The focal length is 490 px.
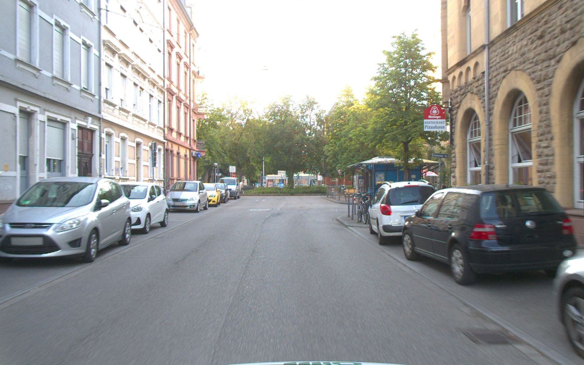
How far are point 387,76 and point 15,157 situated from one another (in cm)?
2441

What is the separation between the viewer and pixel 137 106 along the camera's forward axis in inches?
1186

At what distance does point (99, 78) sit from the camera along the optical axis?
2340 cm

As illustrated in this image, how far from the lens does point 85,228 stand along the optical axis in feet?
30.2

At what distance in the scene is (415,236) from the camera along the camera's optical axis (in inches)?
375

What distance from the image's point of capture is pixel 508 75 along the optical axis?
45.1 feet

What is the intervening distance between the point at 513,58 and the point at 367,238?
618 centimetres

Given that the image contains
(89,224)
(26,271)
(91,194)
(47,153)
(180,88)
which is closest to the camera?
(26,271)

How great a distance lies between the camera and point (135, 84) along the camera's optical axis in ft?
97.4

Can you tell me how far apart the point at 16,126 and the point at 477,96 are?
49.2 feet

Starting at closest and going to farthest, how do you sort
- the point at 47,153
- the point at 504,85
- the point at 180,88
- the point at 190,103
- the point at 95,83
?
the point at 504,85, the point at 47,153, the point at 95,83, the point at 180,88, the point at 190,103

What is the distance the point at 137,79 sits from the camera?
29.9m

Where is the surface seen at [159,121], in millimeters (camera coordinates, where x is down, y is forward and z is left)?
(-4096, 36104, 10117)

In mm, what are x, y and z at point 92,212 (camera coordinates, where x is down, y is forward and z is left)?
(613, 9692, 4044)

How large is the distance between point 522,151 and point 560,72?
11.5ft

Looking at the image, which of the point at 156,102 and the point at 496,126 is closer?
the point at 496,126

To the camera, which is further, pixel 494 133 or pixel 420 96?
pixel 420 96

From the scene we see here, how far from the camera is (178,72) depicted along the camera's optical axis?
42.9 metres

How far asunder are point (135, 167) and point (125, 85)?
4675 millimetres

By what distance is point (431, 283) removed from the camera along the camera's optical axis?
776 cm

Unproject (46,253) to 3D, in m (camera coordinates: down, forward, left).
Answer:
(1.26, 8.80, 4.48)

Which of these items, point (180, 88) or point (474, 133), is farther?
point (180, 88)

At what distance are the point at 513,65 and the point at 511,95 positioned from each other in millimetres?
814
